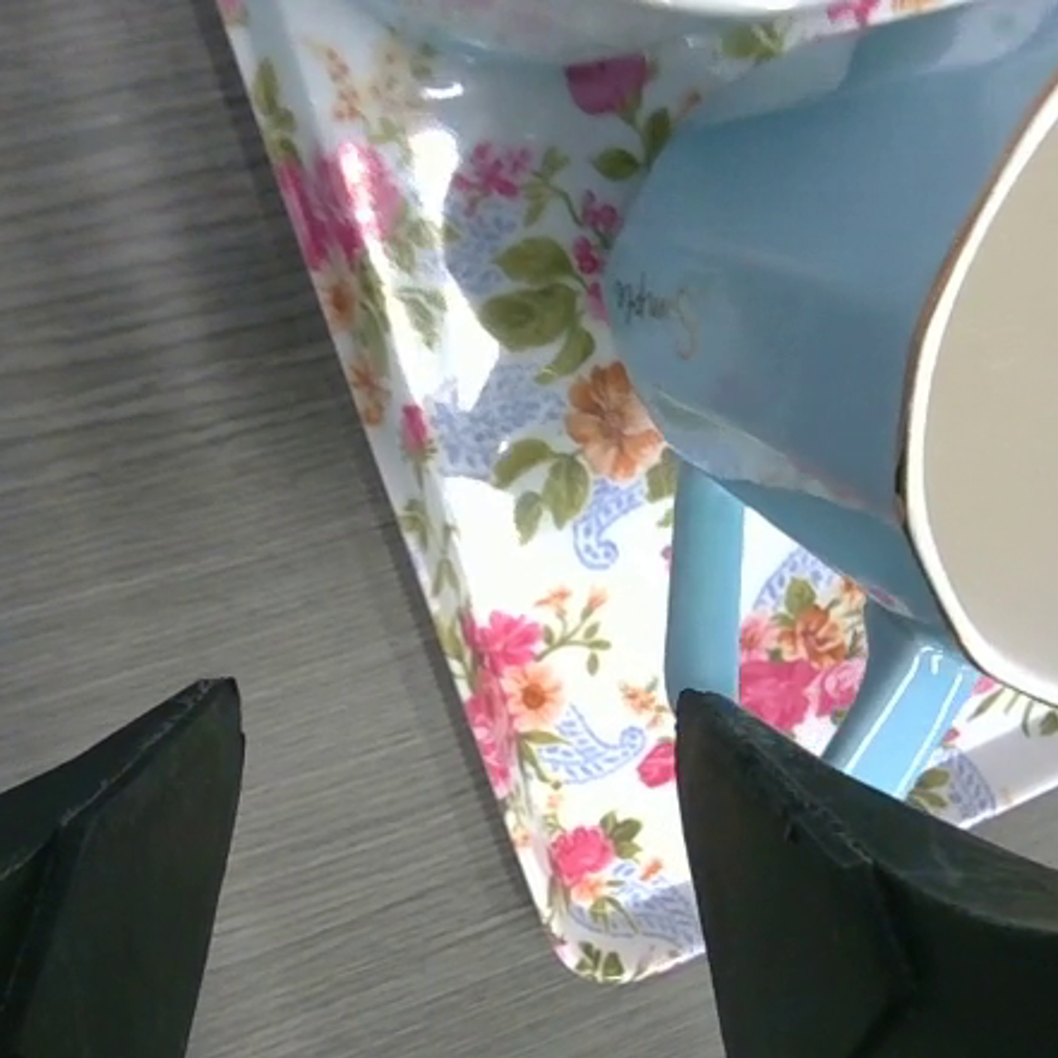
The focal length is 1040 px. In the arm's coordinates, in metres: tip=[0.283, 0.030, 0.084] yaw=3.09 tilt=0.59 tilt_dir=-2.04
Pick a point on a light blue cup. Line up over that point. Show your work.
Light blue cup: at (807, 217)
Where the gripper would land: (364, 549)
Gap right in the image ≈ 0.040 m
Gap up in the image ≈ 0.067 m
Image right, in the arm's axes = (cos(yaw), sin(yaw)) = (cos(3.09), sin(3.09)) = (-0.999, 0.052)
Image up, in the arm's axes = (-sin(yaw), cos(yaw)) = (-0.052, -0.999)
Move = gap right × image right + gap up × image up = 0.040 × (-0.999, 0.052) + 0.067 × (-0.052, -0.999) = (-0.043, -0.065) m
Goal = tip + move = (0.283, 0.030) + (-0.043, -0.065) = (0.240, -0.035) m
Length of the move = √((-0.043)² + (-0.065)²) = 0.078 m
Lined up to begin with (within 0.02 m)? 0.078 ≥ 0.02, so no
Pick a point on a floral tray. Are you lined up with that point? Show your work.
Floral tray: at (461, 166)
Where the gripper would land: (364, 549)
Gap right in the image ≈ 0.020 m
Gap up in the image ≈ 0.076 m
Image right, in the arm's axes = (cos(yaw), sin(yaw)) = (cos(3.09), sin(3.09)) = (-0.999, 0.052)
Image up, in the arm's axes = (-sin(yaw), cos(yaw)) = (-0.052, -0.999)
Move = gap right × image right + gap up × image up = 0.020 × (-0.999, 0.052) + 0.076 × (-0.052, -0.999) = (-0.024, -0.075) m
Goal = tip + move = (0.283, 0.030) + (-0.024, -0.075) = (0.259, -0.045) m
Length of the move = √((-0.024)² + (-0.075)²) = 0.079 m
Lined up (within 0.02 m)? 0.079 ≥ 0.02, so no
